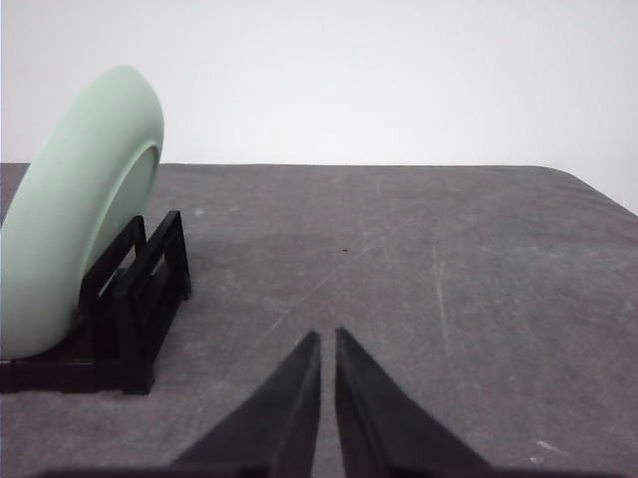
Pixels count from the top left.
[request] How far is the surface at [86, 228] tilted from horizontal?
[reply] 75 degrees
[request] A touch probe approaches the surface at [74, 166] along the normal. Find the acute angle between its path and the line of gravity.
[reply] 75 degrees
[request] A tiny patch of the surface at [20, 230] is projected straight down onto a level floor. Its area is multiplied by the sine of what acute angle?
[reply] 8 degrees
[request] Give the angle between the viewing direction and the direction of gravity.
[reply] 63 degrees
